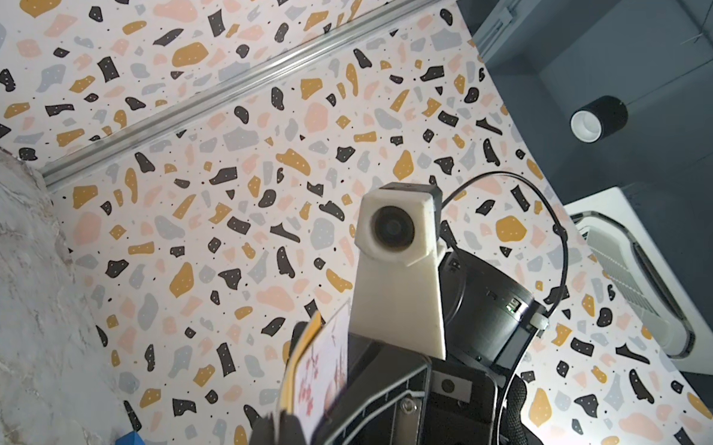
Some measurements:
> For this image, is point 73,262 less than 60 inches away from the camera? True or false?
true
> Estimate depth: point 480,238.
35.2 inches
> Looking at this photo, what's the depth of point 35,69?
18.5 inches
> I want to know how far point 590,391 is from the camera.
34.2 inches
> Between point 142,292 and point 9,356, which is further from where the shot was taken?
point 142,292
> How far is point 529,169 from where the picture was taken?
37.5 inches
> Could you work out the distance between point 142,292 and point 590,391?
34.0 inches
